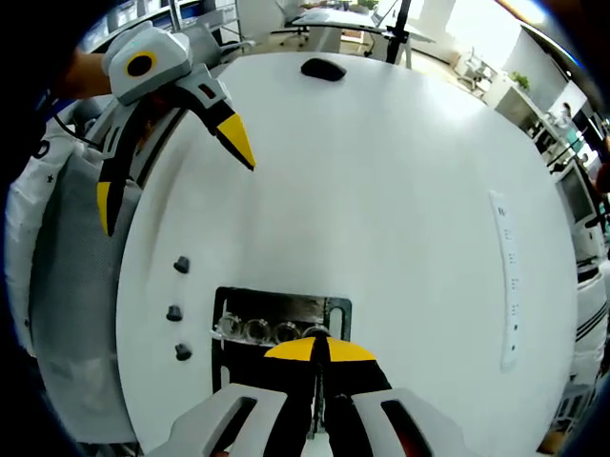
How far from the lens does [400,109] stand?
29.4cm

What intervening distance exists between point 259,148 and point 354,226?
16.6cm

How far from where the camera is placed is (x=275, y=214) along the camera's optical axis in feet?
0.719

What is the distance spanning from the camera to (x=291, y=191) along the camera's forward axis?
8.98 inches

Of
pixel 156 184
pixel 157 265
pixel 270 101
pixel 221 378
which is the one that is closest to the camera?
pixel 221 378

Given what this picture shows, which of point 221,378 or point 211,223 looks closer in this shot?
point 221,378

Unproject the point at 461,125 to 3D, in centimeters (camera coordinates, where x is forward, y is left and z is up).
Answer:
(30.5, -32.9, 26.8)

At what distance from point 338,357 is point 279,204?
0.178 meters

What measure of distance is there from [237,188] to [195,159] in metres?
0.101

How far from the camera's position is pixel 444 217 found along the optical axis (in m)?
0.229

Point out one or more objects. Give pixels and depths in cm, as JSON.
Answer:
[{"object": "loose stoppers", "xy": [172, 312], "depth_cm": 17.0}, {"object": "vials", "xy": [254, 331], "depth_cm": 13.7}, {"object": "vise", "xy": [281, 305], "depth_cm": 15.0}]

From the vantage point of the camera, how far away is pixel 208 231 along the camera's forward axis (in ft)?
0.690

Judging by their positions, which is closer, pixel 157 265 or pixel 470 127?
pixel 157 265

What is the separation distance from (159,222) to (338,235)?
0.767 feet

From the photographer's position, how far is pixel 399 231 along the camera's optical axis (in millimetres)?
219

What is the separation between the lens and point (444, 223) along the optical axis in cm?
22.6

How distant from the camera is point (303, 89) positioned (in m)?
0.299

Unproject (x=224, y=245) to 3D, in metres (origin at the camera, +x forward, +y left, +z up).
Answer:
(0.206, 0.099, -0.001)
